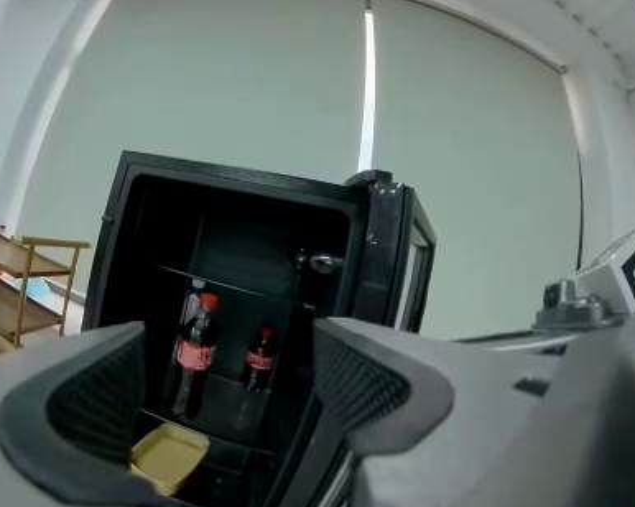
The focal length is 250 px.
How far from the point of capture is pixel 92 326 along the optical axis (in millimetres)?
268

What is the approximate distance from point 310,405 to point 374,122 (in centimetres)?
116.2

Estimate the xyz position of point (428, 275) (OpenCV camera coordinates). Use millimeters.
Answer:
(253, 54, 587)

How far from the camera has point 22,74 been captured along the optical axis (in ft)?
1.609

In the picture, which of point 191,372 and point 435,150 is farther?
point 435,150

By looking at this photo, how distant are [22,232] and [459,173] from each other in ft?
7.716

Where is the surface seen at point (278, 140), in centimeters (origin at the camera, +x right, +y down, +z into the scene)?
(-15.2, -49.7, 102.0)

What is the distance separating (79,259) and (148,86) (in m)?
0.986

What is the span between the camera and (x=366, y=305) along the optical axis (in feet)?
0.914

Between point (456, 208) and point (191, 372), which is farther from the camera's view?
point (456, 208)

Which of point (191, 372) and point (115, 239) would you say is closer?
point (115, 239)

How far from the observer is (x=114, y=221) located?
10.68 inches

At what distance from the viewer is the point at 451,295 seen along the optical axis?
46.86 inches

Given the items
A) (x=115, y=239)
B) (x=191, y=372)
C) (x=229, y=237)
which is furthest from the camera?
(x=229, y=237)

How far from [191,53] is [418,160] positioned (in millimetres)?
1284

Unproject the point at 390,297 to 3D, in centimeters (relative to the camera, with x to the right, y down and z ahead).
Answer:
(7.7, 4.6, 27.4)

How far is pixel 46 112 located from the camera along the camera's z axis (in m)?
0.690

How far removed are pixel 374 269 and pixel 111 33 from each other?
1.917 m

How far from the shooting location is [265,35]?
99.1 cm

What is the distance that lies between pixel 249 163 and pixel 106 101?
0.905m

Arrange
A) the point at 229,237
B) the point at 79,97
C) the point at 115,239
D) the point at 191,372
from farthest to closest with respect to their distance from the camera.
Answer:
the point at 79,97 > the point at 229,237 > the point at 191,372 > the point at 115,239

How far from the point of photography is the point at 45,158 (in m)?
0.745

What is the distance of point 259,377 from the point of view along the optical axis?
571 millimetres
